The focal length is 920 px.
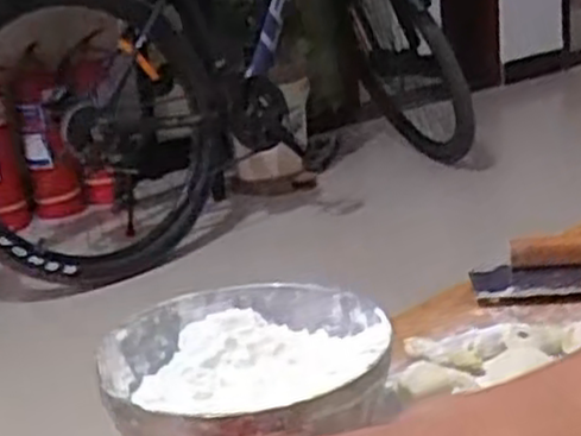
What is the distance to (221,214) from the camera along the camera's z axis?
2.557 meters

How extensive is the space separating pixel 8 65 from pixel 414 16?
112.4 cm

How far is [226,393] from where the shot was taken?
565mm

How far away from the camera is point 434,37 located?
2.799 m

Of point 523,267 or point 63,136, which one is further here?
point 63,136

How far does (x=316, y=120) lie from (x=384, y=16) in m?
0.532

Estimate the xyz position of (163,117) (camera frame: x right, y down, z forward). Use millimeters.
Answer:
(-291, -232, 2184)

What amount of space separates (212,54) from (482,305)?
1636 millimetres

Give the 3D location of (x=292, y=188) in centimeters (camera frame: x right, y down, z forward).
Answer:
(1.0, -8.3, 261.7)

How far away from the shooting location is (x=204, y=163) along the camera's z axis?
7.244ft

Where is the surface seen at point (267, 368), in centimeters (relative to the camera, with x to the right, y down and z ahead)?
(-1.4, 9.7, 58.9)

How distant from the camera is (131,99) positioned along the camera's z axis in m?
2.080

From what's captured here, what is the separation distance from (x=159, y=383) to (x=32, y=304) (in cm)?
159.7

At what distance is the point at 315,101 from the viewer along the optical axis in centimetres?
277.1

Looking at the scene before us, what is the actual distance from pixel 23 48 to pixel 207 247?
0.747m

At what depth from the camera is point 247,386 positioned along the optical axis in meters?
0.571

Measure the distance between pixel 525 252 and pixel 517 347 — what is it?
17.1 cm

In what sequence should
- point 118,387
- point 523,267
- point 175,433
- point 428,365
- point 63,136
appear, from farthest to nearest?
point 63,136, point 523,267, point 428,365, point 118,387, point 175,433

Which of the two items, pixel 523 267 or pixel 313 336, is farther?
pixel 523 267

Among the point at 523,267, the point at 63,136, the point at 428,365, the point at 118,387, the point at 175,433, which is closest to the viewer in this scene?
the point at 175,433

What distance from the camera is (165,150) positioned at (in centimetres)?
232.3

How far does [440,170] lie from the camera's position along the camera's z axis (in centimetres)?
266.0
